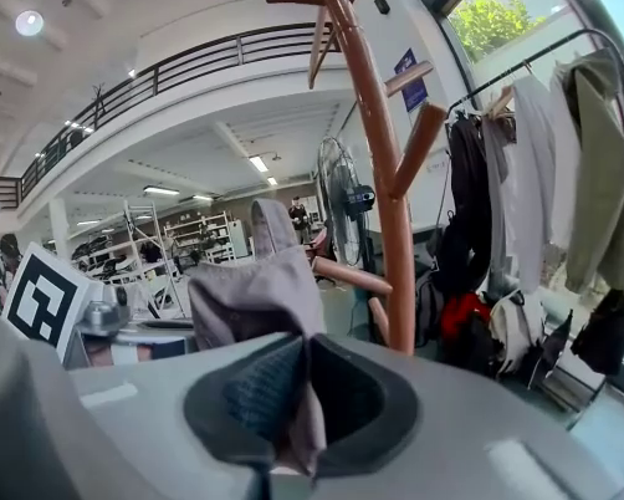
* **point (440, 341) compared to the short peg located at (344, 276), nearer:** The short peg located at (344, 276)
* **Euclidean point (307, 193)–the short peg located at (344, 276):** 4.21 metres
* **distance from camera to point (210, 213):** 4.05 metres
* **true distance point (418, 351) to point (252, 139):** 3.80 metres
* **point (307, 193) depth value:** 4.18 metres
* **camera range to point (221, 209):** 4.06 metres
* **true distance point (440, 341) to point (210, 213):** 4.65 metres
